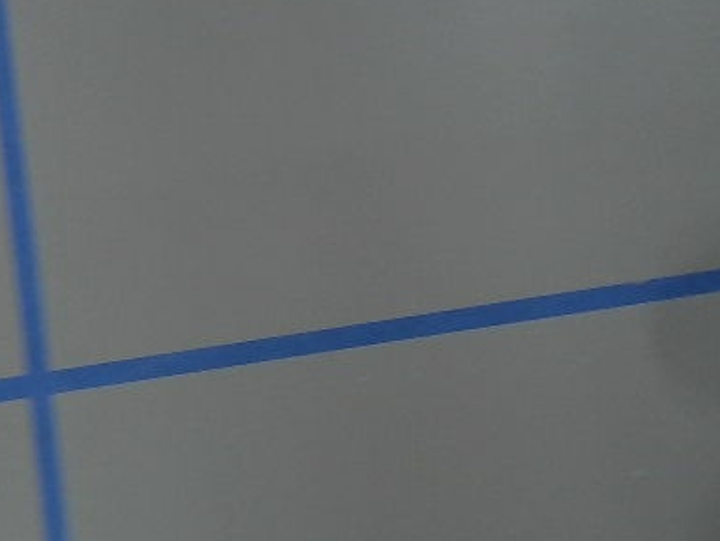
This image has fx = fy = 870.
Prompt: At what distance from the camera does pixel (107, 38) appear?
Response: Close to 38.0 centimeters.

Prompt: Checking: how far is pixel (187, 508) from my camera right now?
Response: 37.9 centimeters.

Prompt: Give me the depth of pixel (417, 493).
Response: I'd estimate 38.8 centimeters.

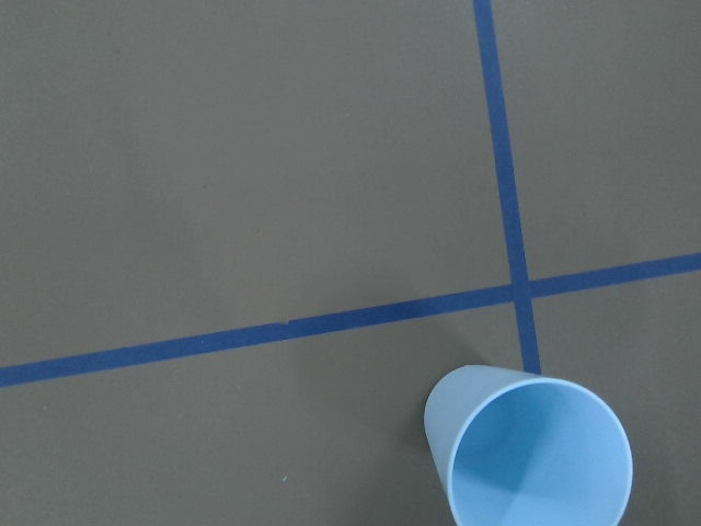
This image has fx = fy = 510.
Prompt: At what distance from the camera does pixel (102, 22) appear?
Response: Close to 26.2 centimeters.

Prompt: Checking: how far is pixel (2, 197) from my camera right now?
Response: 25.8 centimeters.

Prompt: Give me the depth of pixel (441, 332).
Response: I'd estimate 28.2 centimeters.

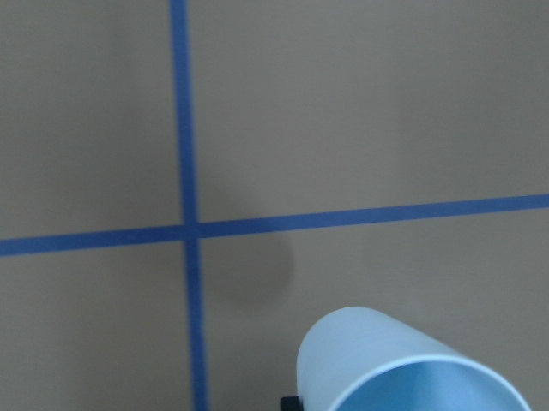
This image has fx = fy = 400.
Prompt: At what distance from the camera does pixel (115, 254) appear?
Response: Close to 23.5 centimeters.

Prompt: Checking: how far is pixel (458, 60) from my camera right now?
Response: 25.6 centimeters.

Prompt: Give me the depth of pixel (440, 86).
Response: I'd estimate 25.6 centimeters.

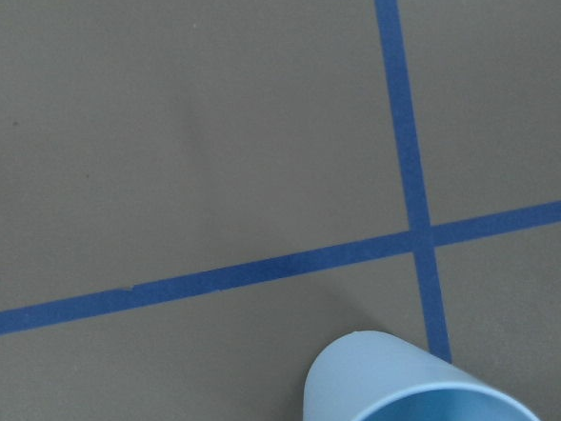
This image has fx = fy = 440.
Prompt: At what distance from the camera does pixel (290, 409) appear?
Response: Close to 20.2 centimeters.

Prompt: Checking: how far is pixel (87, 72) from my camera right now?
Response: 18.8 centimeters.

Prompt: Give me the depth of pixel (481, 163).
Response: I'd estimate 20.3 centimeters.

